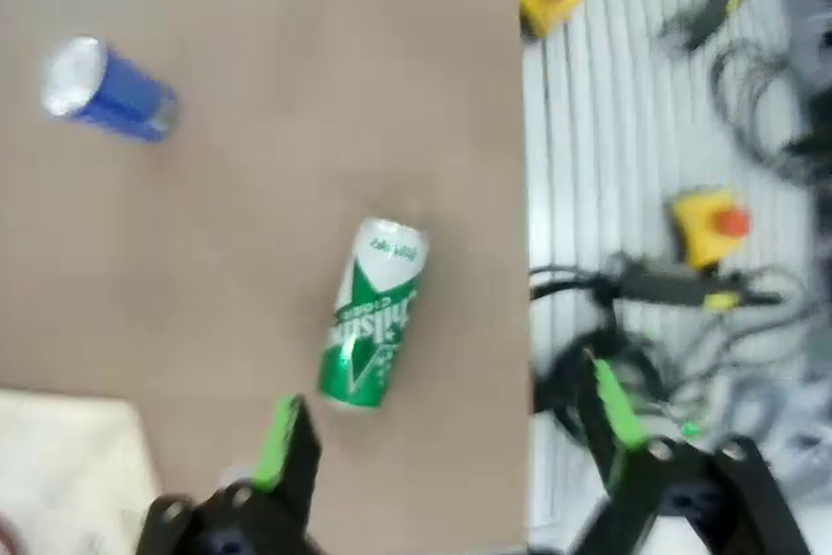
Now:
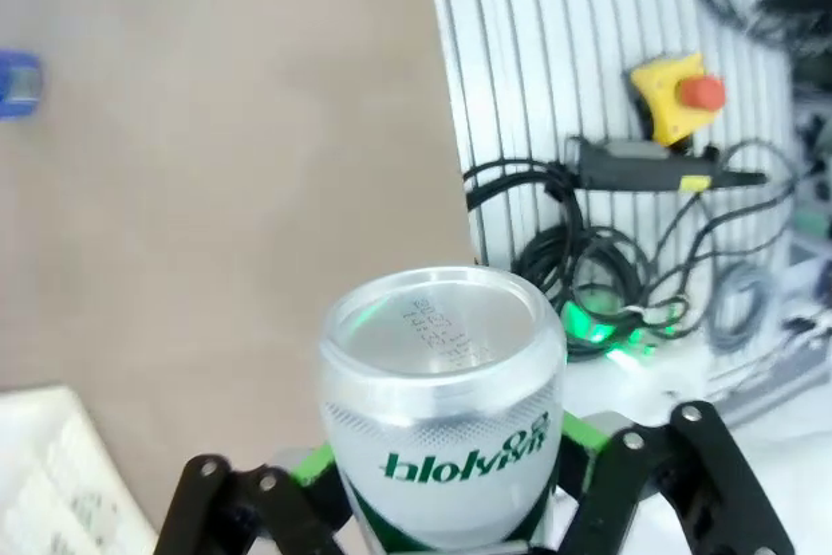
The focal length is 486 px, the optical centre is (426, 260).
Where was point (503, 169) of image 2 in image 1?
[552, 274]
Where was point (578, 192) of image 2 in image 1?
[615, 301]
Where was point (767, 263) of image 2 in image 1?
[777, 378]
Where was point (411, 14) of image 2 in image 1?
[504, 136]
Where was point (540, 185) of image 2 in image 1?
[582, 293]
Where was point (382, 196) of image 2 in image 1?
[462, 280]
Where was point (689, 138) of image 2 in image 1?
[715, 262]
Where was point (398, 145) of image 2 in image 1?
[481, 241]
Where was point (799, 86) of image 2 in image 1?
[823, 222]
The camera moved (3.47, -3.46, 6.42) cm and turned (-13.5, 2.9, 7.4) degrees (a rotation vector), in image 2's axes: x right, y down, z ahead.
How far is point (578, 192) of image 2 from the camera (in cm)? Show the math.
Same point in image 1: (615, 301)
Lens distortion: too large to triangulate
Estimated depth: about 47.2 cm
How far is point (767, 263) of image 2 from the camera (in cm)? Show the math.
Same point in image 1: (777, 378)
Lens distortion: too large to triangulate
Estimated depth: about 54.4 cm
